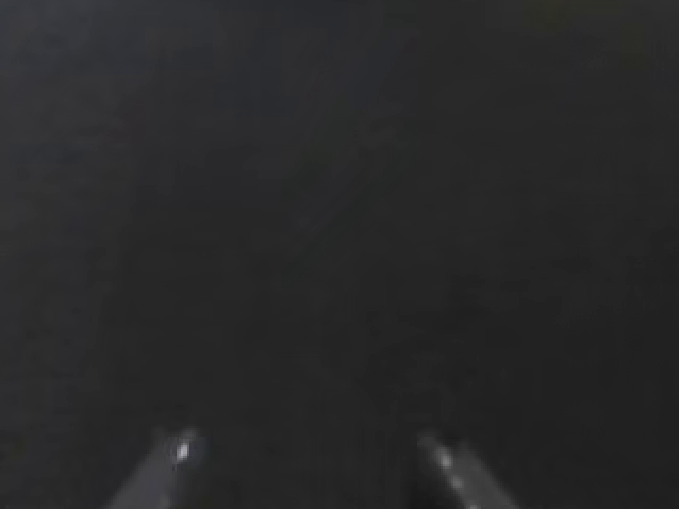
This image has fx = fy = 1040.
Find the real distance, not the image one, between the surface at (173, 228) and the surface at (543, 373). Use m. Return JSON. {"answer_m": 0.134}
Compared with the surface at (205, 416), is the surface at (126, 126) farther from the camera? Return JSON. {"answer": true}
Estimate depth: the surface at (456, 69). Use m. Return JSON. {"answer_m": 0.422}
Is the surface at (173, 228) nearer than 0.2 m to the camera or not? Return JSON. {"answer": false}
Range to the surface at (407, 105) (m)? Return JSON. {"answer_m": 0.407}
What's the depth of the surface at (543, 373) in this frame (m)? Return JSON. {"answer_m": 0.326}
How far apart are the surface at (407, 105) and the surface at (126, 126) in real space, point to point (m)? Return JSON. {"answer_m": 0.109}
